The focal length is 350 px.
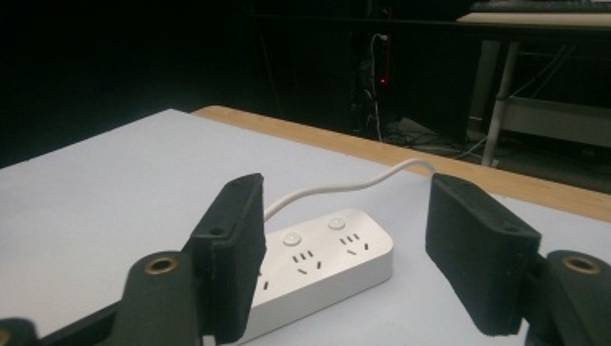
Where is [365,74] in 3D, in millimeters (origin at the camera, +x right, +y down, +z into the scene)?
(346, -567, 2009)

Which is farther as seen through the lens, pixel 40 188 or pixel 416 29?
pixel 416 29

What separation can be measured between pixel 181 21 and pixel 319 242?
107.6 cm

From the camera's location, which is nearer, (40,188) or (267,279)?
(267,279)

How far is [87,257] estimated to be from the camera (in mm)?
327

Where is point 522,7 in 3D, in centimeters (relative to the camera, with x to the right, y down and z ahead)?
(75.8, -57.9, 120.7)

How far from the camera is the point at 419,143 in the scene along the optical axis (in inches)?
83.15

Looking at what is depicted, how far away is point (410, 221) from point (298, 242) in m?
0.133

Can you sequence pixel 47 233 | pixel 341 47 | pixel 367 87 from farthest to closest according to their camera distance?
pixel 367 87 → pixel 341 47 → pixel 47 233

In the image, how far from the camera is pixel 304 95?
1755 mm

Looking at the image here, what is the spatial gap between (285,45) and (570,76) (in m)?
1.365

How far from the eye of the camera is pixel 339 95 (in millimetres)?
1750

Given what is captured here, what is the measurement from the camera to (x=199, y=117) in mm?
658

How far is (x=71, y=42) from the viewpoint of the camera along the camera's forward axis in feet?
2.619

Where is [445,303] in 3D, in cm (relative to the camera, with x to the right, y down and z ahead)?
(10.8, 10.0, 26.4)

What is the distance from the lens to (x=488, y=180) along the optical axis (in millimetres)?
449

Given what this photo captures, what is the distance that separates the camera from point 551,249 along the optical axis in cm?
31.0

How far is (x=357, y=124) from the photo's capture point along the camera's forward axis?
2087mm

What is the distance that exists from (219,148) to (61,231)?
233 mm

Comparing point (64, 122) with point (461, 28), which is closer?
point (64, 122)

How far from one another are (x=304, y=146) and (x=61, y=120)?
624mm

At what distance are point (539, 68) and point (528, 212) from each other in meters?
1.721

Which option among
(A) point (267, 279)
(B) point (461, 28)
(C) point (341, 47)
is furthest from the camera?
(C) point (341, 47)
